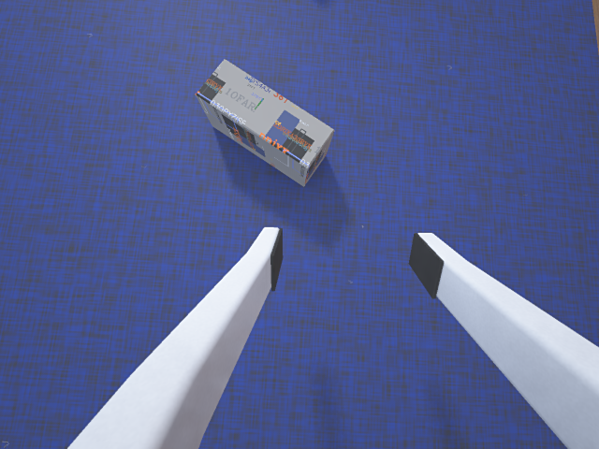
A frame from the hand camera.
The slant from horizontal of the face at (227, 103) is 0 deg.
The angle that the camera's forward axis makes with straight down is 9 deg.
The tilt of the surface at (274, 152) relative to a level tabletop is 90 deg.
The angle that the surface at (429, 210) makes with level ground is 0 deg.
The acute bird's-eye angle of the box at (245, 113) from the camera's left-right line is 34 deg.
